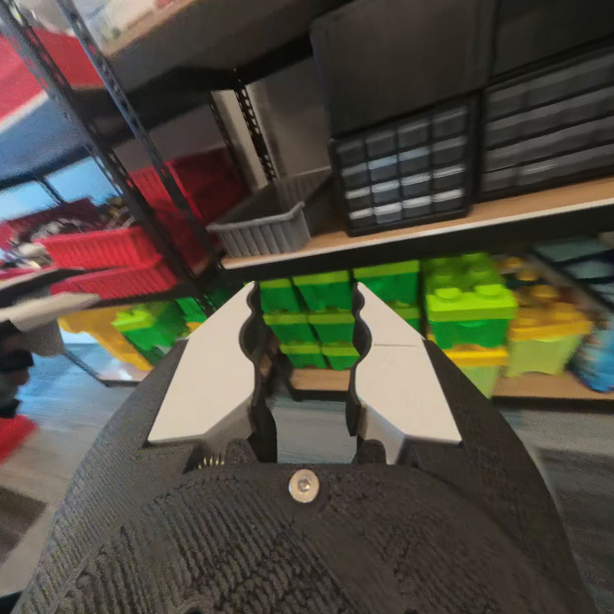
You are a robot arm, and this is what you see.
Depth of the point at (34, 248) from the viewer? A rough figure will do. 88 centimetres from the camera.
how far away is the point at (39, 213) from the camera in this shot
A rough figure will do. That's 119 centimetres.
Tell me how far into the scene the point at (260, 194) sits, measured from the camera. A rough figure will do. The depth is 89 centimetres.
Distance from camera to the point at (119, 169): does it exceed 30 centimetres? yes
